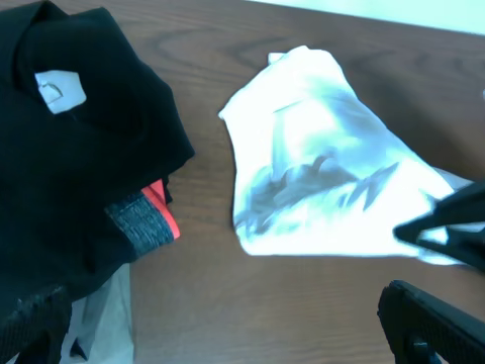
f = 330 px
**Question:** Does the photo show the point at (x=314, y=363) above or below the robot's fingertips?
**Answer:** below

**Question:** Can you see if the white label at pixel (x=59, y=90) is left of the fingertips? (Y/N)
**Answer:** Y

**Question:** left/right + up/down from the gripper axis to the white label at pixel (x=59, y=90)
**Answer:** left: 12.1 cm; up: 2.8 cm

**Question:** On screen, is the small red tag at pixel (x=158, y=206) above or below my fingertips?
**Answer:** above

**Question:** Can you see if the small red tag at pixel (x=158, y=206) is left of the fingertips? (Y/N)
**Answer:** Y

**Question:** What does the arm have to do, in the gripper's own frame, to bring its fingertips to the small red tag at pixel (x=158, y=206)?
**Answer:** left: 6.1 cm; down: 7.6 cm; forward: 18.3 cm

